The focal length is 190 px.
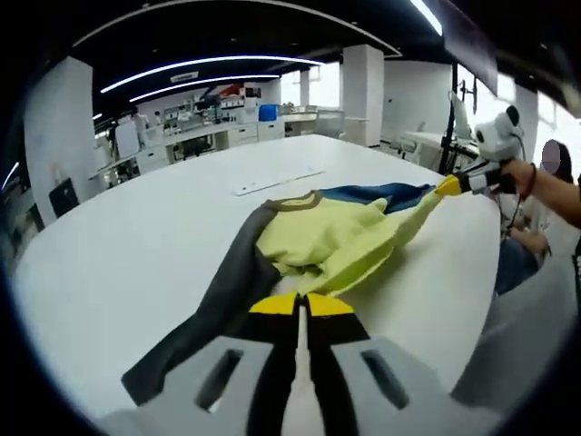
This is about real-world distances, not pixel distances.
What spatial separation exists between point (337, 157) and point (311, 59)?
234.87 inches

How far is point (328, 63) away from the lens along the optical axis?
15.470 ft

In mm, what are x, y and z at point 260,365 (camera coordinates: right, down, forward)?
(-13, 51, 48)

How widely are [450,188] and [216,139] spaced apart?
3.055 metres

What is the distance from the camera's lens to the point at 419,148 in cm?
203.1

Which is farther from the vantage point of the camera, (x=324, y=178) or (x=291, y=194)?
(x=324, y=178)

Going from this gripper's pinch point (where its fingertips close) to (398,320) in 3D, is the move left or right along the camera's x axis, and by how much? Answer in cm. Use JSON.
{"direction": "right", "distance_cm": 12.9}

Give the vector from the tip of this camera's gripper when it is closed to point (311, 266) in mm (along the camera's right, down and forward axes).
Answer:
(21, 26, 146)

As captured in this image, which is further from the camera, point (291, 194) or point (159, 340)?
point (291, 194)

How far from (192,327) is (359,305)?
218 mm

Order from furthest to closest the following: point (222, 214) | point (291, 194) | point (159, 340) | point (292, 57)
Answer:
point (292, 57)
point (291, 194)
point (222, 214)
point (159, 340)

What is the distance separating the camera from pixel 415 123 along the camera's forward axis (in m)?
3.910

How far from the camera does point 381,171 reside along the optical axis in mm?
639

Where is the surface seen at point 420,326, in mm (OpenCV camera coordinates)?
(157, 145, 178)

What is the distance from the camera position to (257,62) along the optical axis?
471.4 centimetres

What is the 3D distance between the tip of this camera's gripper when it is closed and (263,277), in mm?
147

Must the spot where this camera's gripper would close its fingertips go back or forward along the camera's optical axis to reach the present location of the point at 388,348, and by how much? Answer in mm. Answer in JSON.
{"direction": "back", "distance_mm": 72}

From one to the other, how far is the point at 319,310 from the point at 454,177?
309 mm

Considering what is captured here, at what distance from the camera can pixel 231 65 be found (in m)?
4.570

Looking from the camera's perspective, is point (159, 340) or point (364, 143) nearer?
point (159, 340)

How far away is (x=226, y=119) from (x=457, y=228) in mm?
5961

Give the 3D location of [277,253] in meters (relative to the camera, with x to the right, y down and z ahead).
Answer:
(-0.034, 0.062, 0.292)

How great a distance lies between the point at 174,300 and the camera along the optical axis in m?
0.218

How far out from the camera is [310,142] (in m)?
1.047

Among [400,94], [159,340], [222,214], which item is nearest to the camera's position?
[159,340]

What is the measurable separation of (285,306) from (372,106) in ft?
15.861

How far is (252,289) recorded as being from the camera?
241 millimetres
